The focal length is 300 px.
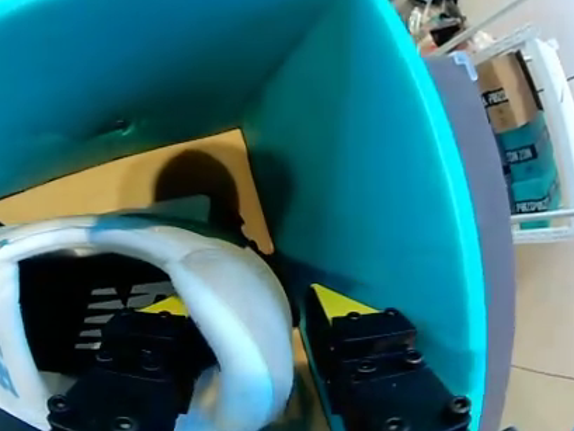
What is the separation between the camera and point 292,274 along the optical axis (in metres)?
0.173

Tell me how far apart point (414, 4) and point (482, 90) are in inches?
35.10

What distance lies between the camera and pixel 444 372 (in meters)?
0.076

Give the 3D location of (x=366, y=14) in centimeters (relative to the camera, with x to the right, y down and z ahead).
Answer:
(2.1, -4.9, 6.0)

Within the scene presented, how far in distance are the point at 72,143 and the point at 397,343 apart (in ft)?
0.479

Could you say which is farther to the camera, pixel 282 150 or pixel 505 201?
pixel 505 201

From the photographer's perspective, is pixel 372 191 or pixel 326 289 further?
pixel 326 289

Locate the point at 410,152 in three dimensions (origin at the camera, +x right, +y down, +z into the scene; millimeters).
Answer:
(31, -15, 68)

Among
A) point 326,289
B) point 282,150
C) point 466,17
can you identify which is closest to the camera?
point 326,289

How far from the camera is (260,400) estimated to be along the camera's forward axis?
59 millimetres

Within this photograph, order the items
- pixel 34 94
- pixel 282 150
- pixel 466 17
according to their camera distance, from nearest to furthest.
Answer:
pixel 34 94
pixel 282 150
pixel 466 17

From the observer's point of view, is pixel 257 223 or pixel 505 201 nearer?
pixel 257 223

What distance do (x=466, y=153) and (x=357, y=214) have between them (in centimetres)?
26.0

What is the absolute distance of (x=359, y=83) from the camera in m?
0.074

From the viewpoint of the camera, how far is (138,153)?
0.156 metres

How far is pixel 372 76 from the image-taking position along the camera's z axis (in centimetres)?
6.8

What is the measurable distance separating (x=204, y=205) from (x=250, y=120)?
0.183ft

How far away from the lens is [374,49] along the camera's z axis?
0.209ft

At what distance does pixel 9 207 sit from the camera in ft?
0.403

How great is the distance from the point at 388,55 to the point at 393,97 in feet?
0.035

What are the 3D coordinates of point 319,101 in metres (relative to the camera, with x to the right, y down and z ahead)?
(0.011, -0.038, 0.093)

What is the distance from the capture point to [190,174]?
6.63 inches

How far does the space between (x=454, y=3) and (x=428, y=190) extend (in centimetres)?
238.2
